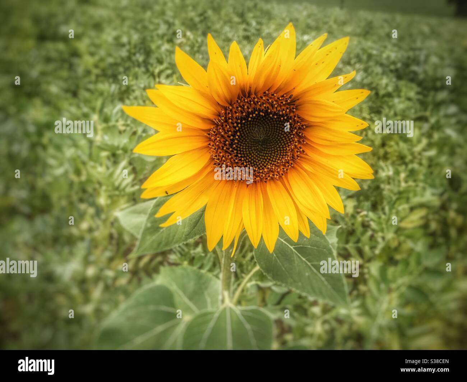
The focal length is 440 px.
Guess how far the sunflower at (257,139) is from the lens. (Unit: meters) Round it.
0.32 m, roughly.

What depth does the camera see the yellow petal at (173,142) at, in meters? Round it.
0.31 m.

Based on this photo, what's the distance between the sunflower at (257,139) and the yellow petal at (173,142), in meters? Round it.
~0.06 m

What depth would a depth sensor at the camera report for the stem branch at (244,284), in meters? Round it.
The camera is 0.37 m from the stem branch at (244,284).

